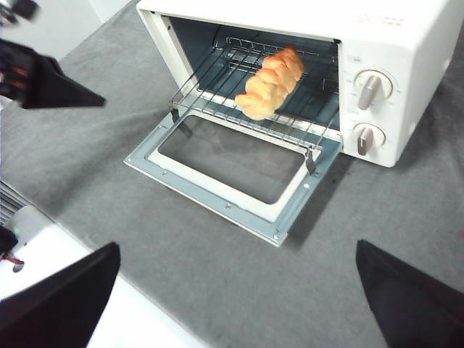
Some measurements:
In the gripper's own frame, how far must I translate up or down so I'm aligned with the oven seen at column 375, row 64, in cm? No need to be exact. The gripper should go 6 centimetres up.
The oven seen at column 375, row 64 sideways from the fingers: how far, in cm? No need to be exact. Around 13 centimetres right.
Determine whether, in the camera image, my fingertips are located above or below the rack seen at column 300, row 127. The fingertips appear below the rack seen at column 300, row 127 in the camera image.
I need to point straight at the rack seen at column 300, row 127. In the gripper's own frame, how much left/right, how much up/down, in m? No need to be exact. You'd move 0.09 metres right and 0.03 metres down.
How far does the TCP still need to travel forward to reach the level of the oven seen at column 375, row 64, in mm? 210 millimetres.
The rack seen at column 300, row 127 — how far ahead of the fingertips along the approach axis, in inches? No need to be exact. I'd say 14 inches.
